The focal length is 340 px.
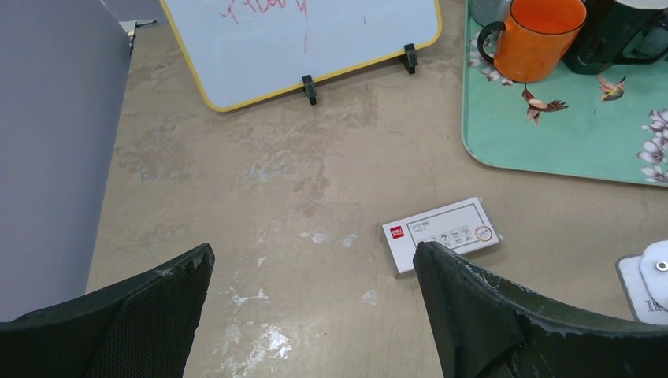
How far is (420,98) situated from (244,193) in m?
0.276

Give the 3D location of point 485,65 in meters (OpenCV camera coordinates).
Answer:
(0.214, -0.185, 0.491)

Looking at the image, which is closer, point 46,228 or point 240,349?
point 240,349

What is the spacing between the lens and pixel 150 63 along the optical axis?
1.846 ft

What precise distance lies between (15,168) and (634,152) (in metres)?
0.729

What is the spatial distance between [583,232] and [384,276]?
0.757 ft

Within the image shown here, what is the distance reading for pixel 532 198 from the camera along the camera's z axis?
40.2 cm

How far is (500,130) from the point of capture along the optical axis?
17.40 inches

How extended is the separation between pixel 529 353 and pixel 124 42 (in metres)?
0.766

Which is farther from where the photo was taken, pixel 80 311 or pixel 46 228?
pixel 46 228

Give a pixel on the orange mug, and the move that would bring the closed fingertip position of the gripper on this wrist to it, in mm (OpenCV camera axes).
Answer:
(543, 35), offset (249, -209, 247)

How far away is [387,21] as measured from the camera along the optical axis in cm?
45.8

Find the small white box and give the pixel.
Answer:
(442, 234)

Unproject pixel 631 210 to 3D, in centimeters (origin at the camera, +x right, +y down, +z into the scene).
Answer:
(33.6, 2.1, 38.5)

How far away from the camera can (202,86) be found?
46.6 cm

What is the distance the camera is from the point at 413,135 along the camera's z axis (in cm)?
45.5

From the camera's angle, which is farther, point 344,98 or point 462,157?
point 344,98

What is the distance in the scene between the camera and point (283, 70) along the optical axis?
46.8 centimetres

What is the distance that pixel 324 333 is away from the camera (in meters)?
0.359
